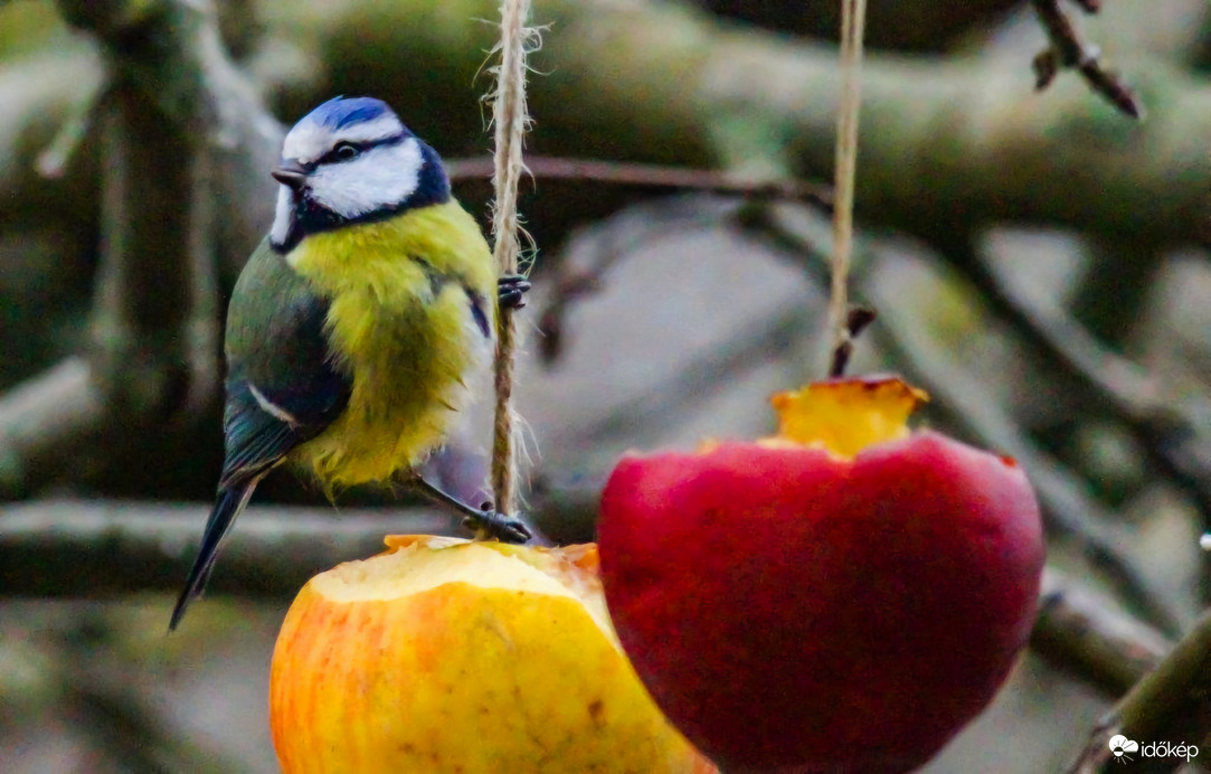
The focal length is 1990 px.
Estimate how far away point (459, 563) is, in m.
0.290
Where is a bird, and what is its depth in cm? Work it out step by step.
Position in the image: (353, 322)
Edges: (176, 628), (394, 112)
Apparent size = sqrt((394 - 176)^2 + (628 - 112)^2) = 560 px
True size ≈ 10.3 cm
Depth = focal length * true size / apparent size = 1990 * 10.3 / 560 = 36.6 cm
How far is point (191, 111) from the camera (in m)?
0.415
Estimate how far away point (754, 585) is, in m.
0.249
